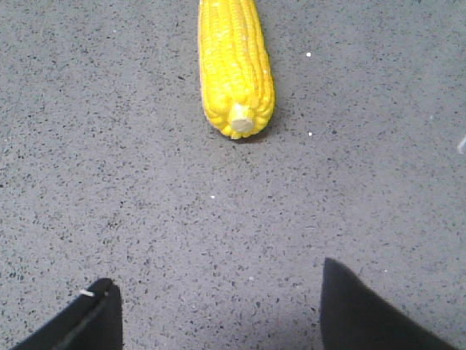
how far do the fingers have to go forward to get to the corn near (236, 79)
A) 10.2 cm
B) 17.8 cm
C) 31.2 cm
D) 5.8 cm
B
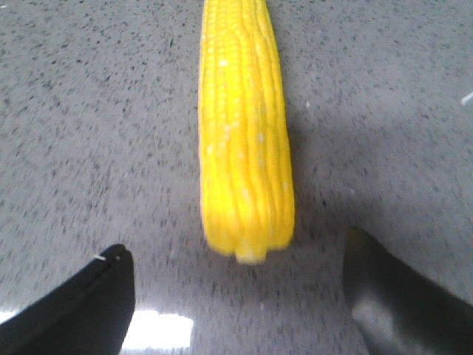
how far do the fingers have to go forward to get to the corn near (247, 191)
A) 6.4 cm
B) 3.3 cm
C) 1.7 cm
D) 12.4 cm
A
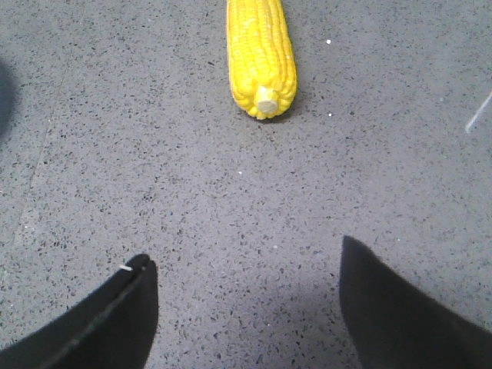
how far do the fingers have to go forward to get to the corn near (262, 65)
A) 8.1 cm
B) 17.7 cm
B
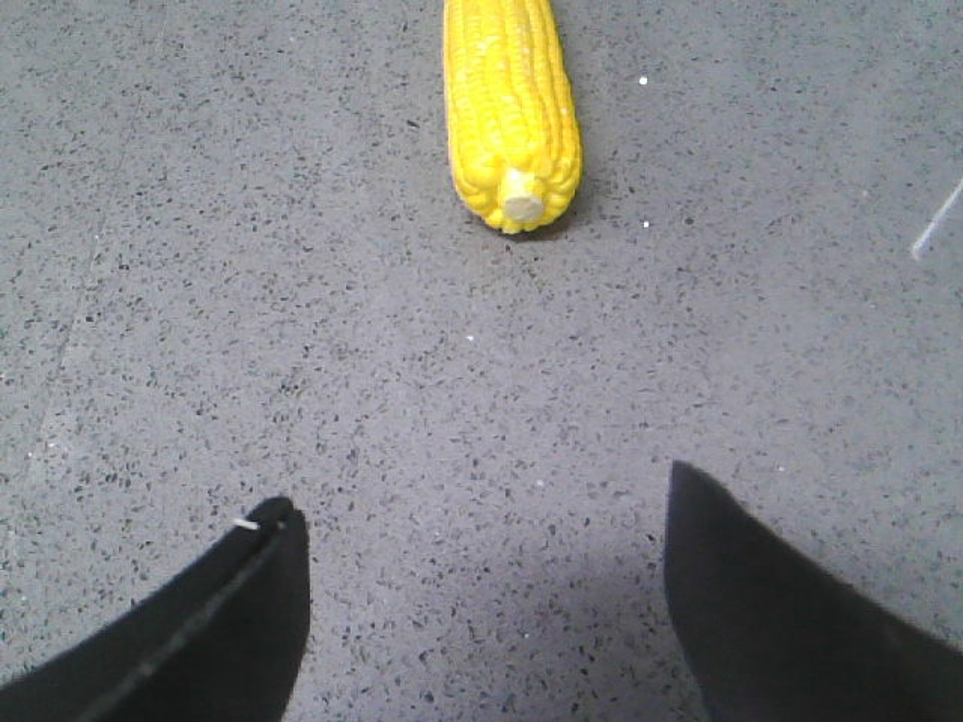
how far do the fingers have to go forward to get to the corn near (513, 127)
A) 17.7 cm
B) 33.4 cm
A
